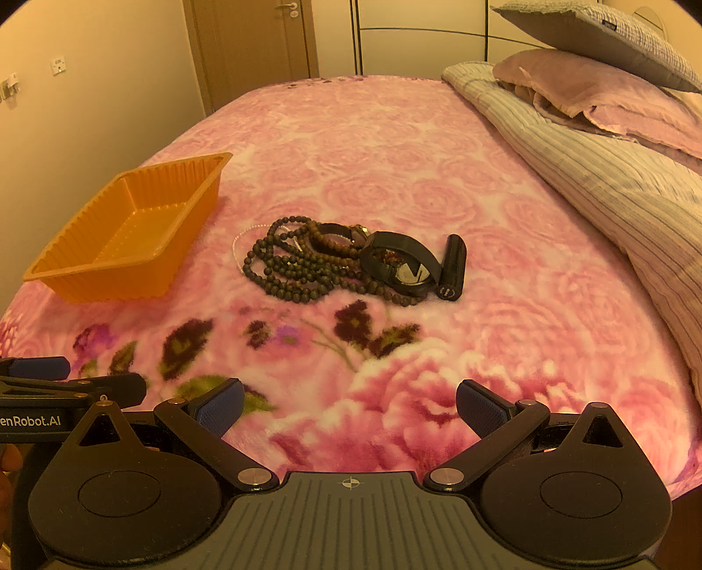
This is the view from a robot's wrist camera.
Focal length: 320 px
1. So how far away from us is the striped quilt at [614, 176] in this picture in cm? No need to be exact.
28 cm
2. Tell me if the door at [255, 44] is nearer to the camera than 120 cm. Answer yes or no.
No
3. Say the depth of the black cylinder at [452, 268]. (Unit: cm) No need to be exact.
28 cm
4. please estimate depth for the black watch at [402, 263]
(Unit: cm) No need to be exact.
29 cm
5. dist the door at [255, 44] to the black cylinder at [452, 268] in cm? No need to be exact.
230 cm
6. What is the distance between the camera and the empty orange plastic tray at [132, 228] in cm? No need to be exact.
39 cm
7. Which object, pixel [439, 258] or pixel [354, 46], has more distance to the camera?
Pixel [354, 46]
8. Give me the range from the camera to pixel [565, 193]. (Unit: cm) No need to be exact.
39 cm
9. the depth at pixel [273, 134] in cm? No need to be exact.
64 cm
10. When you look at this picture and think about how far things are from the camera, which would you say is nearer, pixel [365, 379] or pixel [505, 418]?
Pixel [505, 418]
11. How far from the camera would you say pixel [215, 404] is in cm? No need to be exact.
10 cm
